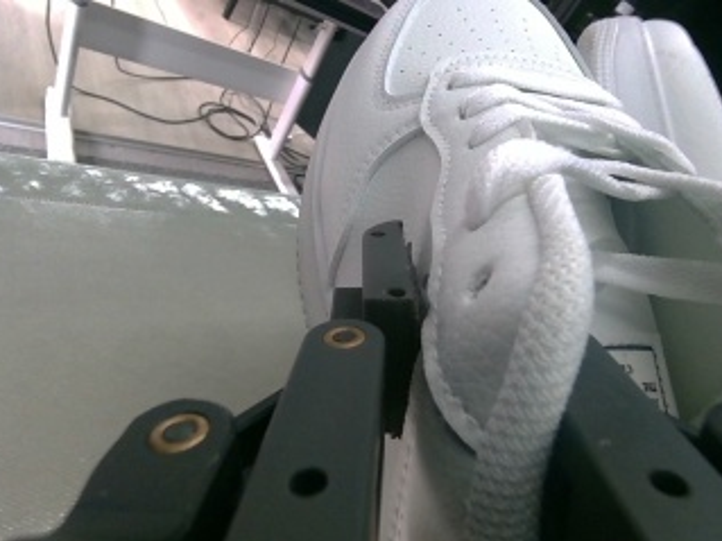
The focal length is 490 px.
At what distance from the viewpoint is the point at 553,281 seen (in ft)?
0.216

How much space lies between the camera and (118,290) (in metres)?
0.234

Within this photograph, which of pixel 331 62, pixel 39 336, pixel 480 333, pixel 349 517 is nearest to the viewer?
pixel 349 517

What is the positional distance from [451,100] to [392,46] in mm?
46

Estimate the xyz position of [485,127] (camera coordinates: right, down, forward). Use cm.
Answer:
(2.6, -3.0, 10.1)

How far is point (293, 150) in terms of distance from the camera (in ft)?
7.266

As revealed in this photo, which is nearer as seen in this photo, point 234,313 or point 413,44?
point 413,44

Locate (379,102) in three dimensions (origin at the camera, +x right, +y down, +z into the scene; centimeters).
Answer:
(0.5, -4.8, 14.0)

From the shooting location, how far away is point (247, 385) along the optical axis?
9.03 inches

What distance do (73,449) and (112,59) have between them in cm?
223.6

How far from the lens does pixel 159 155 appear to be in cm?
174.9

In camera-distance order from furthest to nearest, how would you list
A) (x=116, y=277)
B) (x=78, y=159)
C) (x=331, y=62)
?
(x=331, y=62) → (x=78, y=159) → (x=116, y=277)

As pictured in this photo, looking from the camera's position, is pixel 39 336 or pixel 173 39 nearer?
pixel 39 336

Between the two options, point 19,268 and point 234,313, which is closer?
point 19,268

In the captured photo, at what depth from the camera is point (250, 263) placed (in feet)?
0.940

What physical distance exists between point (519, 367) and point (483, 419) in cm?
1.1

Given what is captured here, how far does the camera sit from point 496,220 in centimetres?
8.2

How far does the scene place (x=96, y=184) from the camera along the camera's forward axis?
270 millimetres

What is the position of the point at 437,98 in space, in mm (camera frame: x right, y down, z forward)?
(20, -44, 124)

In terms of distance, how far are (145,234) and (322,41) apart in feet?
5.864

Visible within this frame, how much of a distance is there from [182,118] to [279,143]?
0.382m

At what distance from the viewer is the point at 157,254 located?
0.260 metres

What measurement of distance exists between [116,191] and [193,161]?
1.651m
